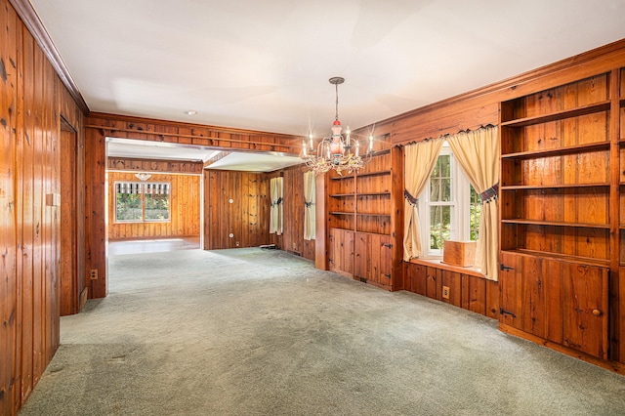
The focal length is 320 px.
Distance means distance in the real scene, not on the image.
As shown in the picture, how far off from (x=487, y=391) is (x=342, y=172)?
4427mm

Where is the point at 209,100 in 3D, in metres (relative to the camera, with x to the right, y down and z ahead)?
(-1.28, -1.34, 4.04)

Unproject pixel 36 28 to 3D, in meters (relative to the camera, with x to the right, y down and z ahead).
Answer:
(-1.96, -1.27, 2.30)

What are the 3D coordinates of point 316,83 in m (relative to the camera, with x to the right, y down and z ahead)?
(0.05, -1.33, 3.47)

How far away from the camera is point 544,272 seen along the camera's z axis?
2.97 metres

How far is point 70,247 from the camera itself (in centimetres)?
387

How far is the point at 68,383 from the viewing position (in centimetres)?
235

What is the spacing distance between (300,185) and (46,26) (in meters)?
6.43

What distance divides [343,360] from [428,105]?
130 inches

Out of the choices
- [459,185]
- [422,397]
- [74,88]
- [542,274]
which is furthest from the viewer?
[459,185]

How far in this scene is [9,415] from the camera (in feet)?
6.18

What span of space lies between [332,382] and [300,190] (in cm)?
642

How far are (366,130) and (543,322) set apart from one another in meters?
3.63

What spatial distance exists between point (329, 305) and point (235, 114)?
2.95m

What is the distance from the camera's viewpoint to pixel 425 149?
14.6ft

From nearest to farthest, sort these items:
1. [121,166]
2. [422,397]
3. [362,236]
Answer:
[422,397], [362,236], [121,166]

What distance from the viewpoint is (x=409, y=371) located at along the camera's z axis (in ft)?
8.25

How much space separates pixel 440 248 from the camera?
15.7ft

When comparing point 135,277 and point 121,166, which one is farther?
point 121,166

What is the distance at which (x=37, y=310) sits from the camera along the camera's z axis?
2389 mm

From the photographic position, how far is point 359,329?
3.35 m

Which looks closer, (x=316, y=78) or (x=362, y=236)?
(x=316, y=78)

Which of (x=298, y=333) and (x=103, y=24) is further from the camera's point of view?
(x=298, y=333)
